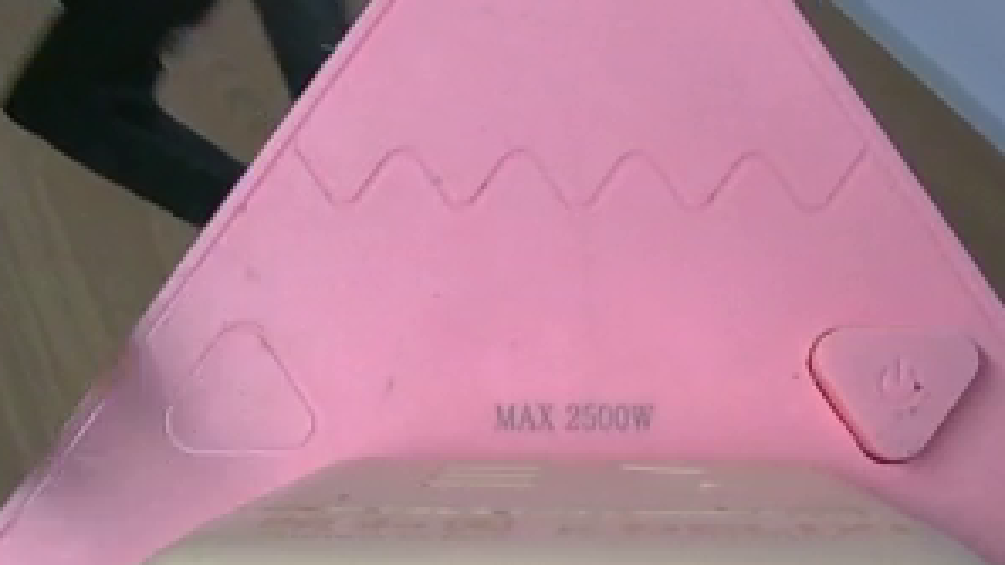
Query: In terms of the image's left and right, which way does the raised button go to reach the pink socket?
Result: left
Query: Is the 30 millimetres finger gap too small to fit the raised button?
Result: no
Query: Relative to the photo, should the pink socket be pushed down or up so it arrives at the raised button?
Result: down
